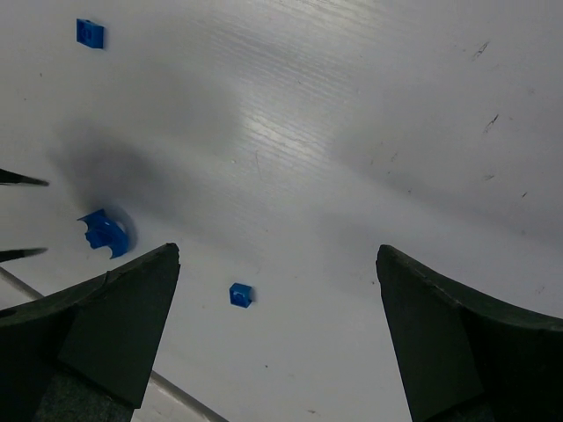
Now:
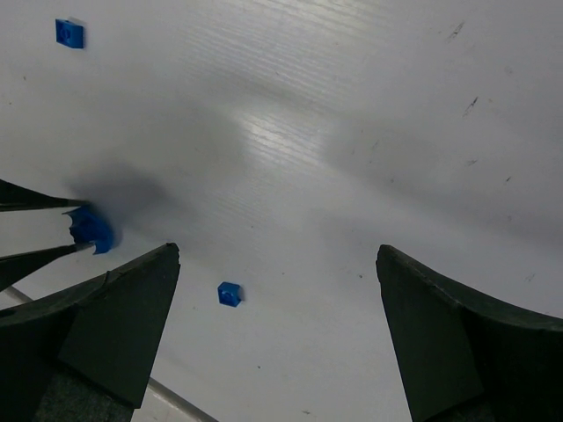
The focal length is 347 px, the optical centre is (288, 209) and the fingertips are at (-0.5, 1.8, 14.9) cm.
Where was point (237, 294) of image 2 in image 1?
[248, 296]
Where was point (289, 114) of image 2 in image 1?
[310, 123]
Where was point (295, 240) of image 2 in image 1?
[308, 244]
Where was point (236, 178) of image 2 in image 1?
[252, 183]
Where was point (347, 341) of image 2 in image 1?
[353, 343]
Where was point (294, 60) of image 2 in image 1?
[317, 70]
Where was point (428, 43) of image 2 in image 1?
[452, 60]
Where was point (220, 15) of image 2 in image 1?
[245, 22]
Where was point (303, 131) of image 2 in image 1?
[323, 140]
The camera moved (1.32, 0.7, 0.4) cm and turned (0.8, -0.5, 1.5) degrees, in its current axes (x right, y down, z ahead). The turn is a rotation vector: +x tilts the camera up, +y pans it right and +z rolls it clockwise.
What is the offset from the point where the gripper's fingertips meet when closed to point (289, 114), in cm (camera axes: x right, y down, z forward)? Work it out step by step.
Same point in image 1: (310, 123)
Lens distortion: small
With the camera's turn undone = (310, 123) rotated by (-0.8, 0.5, -1.5) degrees = (311, 127)
Parallax in x = 311 - 289 = 22 px
Pixels from centre = 311 - 288 = 23 px
Depth = (focal length * move right - pixels from centre * move ahead) / parallax = (347 * 1.32 - 23 * 0.4) / 22 = (458.04 - 9.2) / 22 = 448.84 / 22 = 20.4 cm
Right of the camera = (x - centre x) * depth / focal length = (289 - 288) * 20.4 / 347 = 0.1 cm
Down from the camera = (y - centre y) * depth / focal length = (114 - 209) * 20.4 / 347 = -5.6 cm
Offset = (right, down, depth) - fingertips = (0.1, -5.6, 20.4) - (-0.5, 1.8, 14.9) = (0.6, -7.4, 5.5) cm
Would closing now pinch that exact spot? no
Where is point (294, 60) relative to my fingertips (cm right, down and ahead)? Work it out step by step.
Same point in image 1: (317, 70)
Lens distortion: small
With the camera's turn undone = (317, 70) rotated by (-0.8, 0.5, -1.5) degrees = (316, 75)
Parallax in x = 316 - 294 = 22 px
Pixels from centre = 316 - 288 = 28 px
Depth = (focal length * move right - pixels from centre * move ahead) / parallax = (347 * 1.32 - 28 * 0.4) / 22 = (458.04 - 11.2) / 22 = 446.84 / 22 = 20.3 cm
Right of the camera = (x - centre x) * depth / focal length = (294 - 288) * 20.3 / 347 = 0.4 cm
Down from the camera = (y - centre y) * depth / focal length = (60 - 209) * 20.3 / 347 = -8.7 cm
Offset = (right, down, depth) - fingertips = (0.4, -8.7, 20.3) - (-0.5, 1.8, 14.9) = (0.9, -10.5, 5.4) cm
Would closing now pinch that exact spot? no
